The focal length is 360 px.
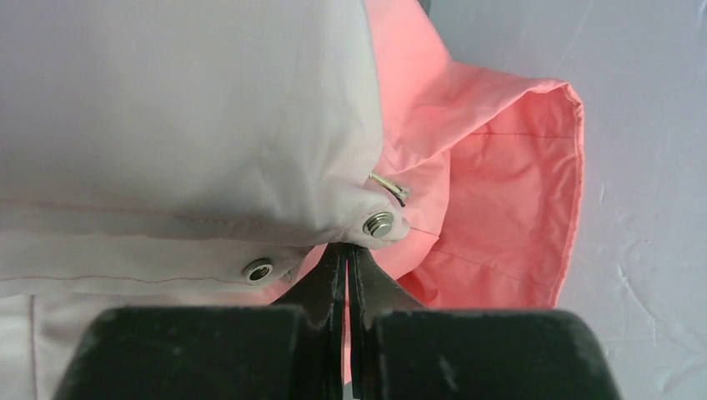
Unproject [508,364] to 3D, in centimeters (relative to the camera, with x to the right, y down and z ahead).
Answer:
(1.3, 1.4, 3.0)

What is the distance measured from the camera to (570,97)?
226mm

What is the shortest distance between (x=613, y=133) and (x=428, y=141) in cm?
13.2

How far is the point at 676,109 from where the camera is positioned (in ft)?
0.720

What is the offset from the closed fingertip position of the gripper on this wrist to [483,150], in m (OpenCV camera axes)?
(0.101, -0.055, 0.120)

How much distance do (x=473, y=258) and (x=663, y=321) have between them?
0.117 m

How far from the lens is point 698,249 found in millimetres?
214

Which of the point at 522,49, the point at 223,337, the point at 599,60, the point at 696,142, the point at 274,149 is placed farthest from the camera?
the point at 522,49

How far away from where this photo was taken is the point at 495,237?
0.263 m

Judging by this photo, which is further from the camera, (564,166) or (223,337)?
(564,166)

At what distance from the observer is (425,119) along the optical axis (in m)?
0.217

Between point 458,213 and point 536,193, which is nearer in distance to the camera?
point 536,193

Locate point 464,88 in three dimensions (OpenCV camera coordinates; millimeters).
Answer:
(72, -72, 229)

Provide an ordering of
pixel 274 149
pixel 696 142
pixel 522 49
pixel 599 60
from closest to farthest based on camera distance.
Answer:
pixel 274 149 < pixel 696 142 < pixel 599 60 < pixel 522 49

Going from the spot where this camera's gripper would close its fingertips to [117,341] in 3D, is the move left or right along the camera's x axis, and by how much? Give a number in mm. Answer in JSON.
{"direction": "left", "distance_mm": 19}

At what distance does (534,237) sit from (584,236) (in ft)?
0.108

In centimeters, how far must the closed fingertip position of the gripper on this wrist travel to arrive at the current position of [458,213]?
15.4

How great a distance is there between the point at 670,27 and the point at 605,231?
0.431 feet

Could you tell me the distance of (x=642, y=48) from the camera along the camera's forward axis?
0.751 ft

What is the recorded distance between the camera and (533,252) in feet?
0.813

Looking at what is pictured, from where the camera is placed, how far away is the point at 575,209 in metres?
0.234

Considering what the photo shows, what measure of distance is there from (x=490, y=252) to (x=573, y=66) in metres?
0.143

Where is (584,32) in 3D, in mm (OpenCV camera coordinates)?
(160, -116, 246)

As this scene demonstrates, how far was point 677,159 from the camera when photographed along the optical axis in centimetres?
21.9

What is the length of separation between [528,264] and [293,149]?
0.187 meters

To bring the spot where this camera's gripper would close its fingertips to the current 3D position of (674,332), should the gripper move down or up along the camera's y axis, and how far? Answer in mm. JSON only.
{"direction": "down", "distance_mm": 64}

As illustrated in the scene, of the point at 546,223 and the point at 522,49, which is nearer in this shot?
the point at 546,223
